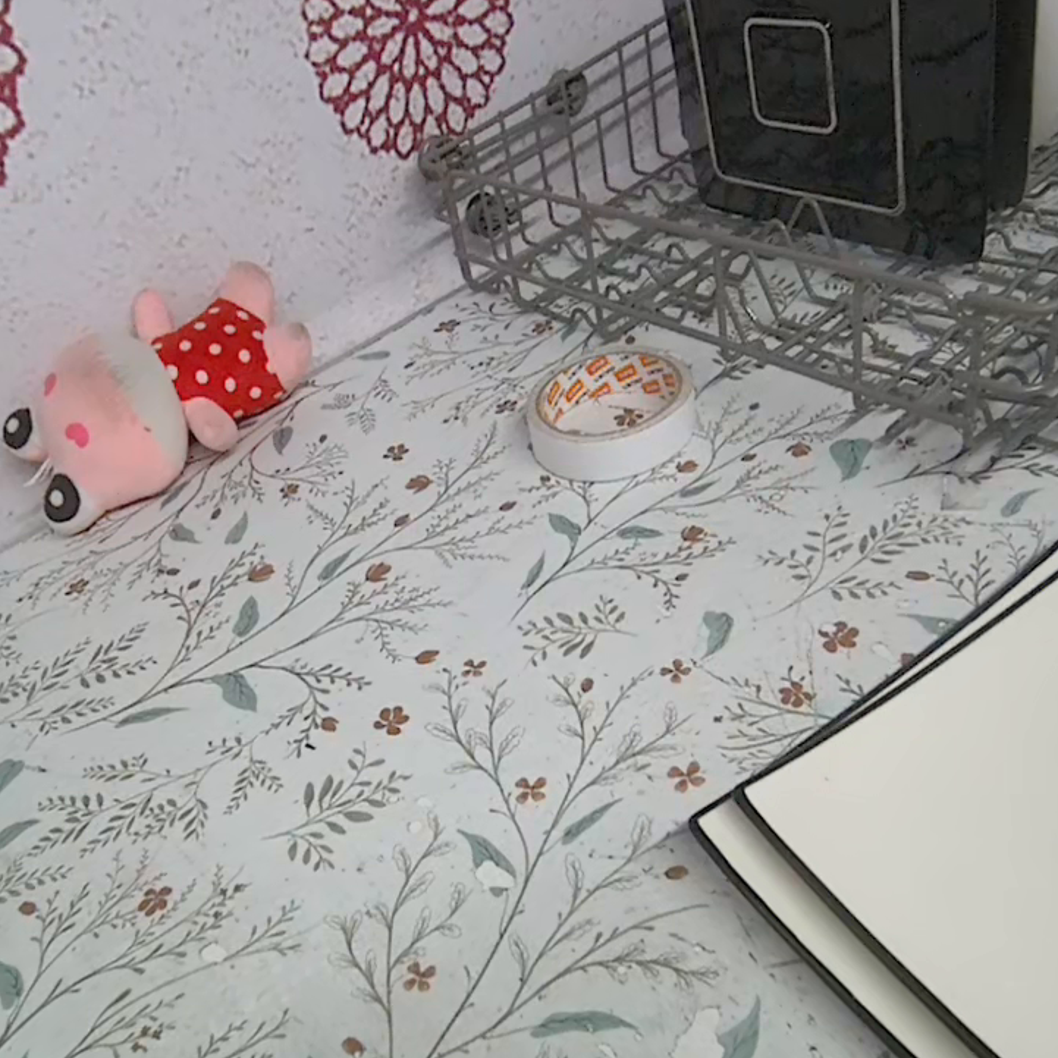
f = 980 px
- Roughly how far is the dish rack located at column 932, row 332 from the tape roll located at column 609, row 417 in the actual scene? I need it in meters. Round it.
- Approx. 0.18 m.
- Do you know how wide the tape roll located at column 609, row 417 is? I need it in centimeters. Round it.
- Approx. 9 cm.
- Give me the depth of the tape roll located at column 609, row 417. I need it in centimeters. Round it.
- Approx. 56 cm.
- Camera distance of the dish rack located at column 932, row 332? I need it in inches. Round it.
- Approx. 22 in.
